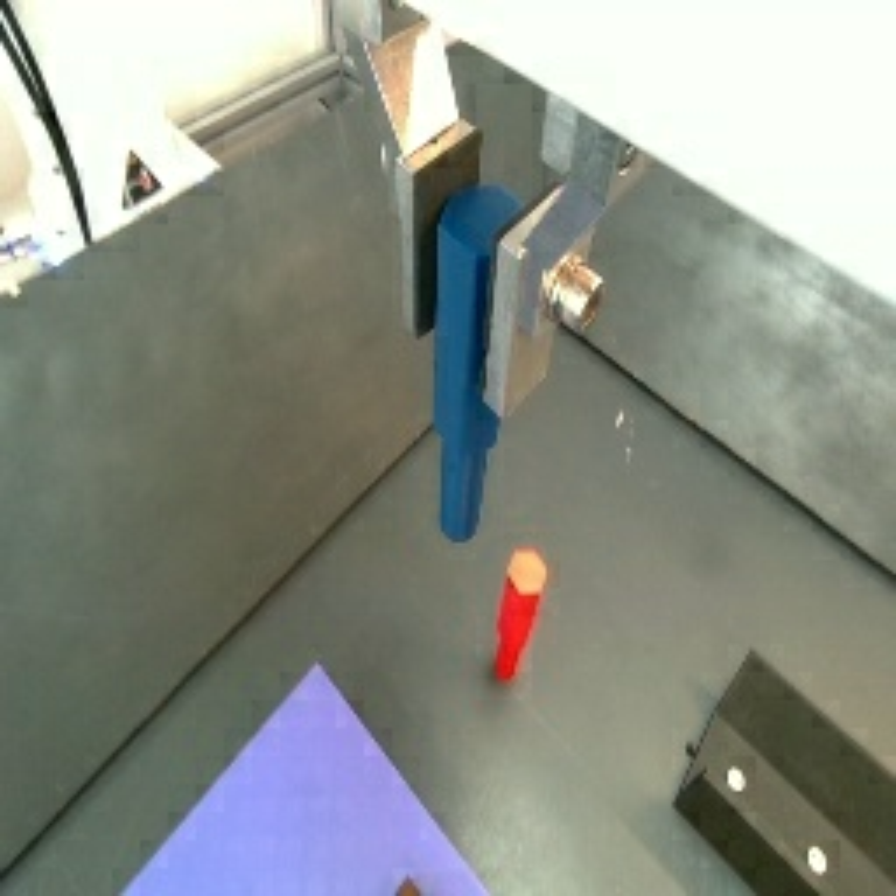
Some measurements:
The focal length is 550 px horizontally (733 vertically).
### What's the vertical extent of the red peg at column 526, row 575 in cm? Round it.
10 centimeters

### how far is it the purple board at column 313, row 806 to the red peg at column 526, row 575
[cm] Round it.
15 centimeters

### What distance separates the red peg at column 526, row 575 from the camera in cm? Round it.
31 centimeters

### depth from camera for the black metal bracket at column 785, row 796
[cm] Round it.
34 centimeters

